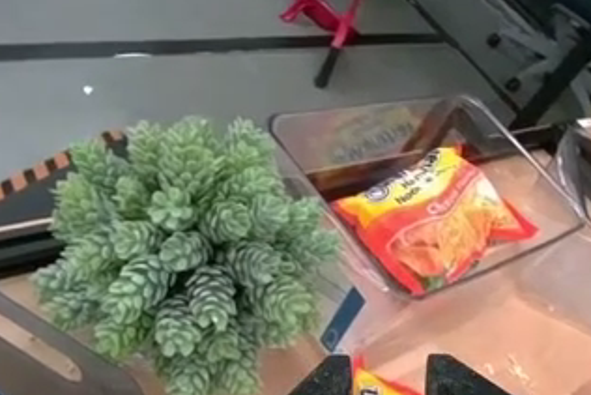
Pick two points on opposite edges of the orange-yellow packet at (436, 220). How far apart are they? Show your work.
True size ≈ 10.0 cm
Opposite edges: (406, 168), (465, 271)
Size in pixels = √((465 − 406)² + (271 − 168)²) = 119 px
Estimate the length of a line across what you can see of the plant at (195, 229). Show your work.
True size ≈ 13.9 cm
Opposite edges: (108, 356), (264, 132)
Size in pixels = √((264 − 108)² + (356 − 132)²) = 273 px
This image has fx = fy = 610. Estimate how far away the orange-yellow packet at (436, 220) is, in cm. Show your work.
Distance from the camera = focal length × true size ÷ size in pixels = 610 × 10.0 ÷ 119 = 51.3 cm
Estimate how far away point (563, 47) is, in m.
2.916
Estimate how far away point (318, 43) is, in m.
2.438
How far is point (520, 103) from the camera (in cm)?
271.0
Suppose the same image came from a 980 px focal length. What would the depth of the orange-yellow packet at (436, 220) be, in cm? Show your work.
Distance from the camera = focal length × true size ÷ size in pixels = 980 × 10.0 ÷ 119 = 82.4 cm
